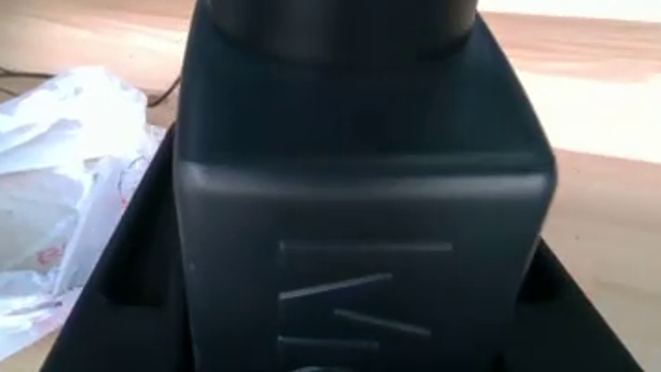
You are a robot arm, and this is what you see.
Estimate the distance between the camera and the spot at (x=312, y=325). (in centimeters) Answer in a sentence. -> The spot at (x=312, y=325) appears at a camera distance of 7.0 cm.
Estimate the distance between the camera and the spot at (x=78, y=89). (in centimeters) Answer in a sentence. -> The spot at (x=78, y=89) appears at a camera distance of 55.1 cm.
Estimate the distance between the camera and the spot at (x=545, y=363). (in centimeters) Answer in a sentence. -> The spot at (x=545, y=363) appears at a camera distance of 7.8 cm.
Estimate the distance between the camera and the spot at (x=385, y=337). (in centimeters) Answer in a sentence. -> The spot at (x=385, y=337) appears at a camera distance of 7.2 cm.
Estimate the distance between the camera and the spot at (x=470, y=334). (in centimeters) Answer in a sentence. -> The spot at (x=470, y=334) appears at a camera distance of 7.3 cm.
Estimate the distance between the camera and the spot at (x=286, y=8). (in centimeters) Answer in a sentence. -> The spot at (x=286, y=8) appears at a camera distance of 6.5 cm.
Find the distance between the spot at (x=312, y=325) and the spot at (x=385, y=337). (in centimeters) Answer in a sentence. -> The direct distance between the spot at (x=312, y=325) and the spot at (x=385, y=337) works out to 0.9 cm.
